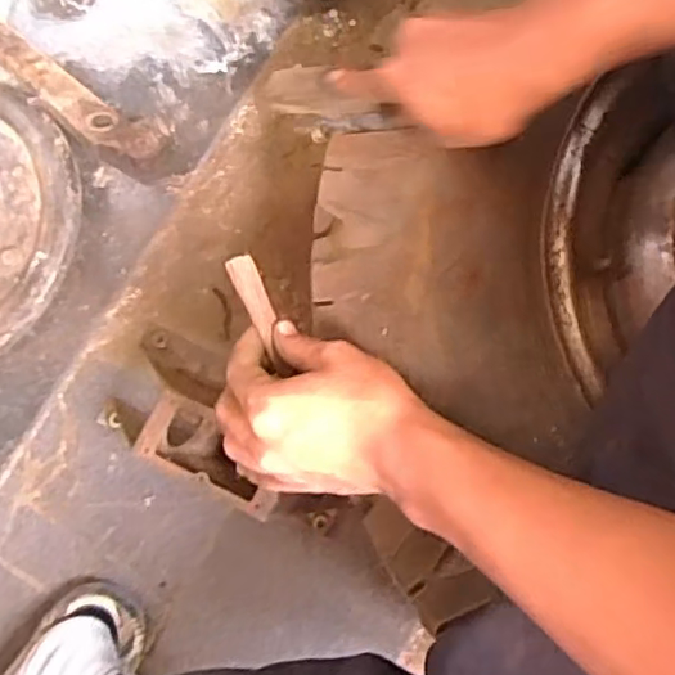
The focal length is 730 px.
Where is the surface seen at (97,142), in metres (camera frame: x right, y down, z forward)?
(-0.217, -0.189, 0.718)

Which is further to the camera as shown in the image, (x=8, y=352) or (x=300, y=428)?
(x=8, y=352)

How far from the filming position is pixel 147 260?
75.3cm

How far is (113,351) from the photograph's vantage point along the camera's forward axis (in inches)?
29.49

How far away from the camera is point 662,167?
526mm

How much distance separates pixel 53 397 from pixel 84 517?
11.1 centimetres

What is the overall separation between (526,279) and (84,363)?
0.442 m

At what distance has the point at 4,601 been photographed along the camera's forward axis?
29.06 inches

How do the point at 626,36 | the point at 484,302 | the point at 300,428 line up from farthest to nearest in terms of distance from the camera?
the point at 484,302, the point at 300,428, the point at 626,36

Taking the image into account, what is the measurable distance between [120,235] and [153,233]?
0.033 metres

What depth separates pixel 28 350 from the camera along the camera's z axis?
756 millimetres

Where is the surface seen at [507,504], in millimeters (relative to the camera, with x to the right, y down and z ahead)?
(82, 76, 348)

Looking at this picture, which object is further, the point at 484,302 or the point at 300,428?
the point at 484,302

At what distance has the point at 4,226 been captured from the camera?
752mm

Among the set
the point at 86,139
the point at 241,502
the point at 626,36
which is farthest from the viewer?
the point at 86,139

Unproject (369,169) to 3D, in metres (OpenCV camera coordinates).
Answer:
(0.026, -0.125, 0.525)

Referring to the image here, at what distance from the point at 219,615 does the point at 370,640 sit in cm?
13.3

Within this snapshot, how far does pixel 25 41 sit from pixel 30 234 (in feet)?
0.678

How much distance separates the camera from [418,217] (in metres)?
0.493

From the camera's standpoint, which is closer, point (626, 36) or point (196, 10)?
point (626, 36)

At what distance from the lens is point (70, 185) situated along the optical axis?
29.17 inches

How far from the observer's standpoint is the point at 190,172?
0.752 m

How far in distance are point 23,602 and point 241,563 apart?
18.5cm
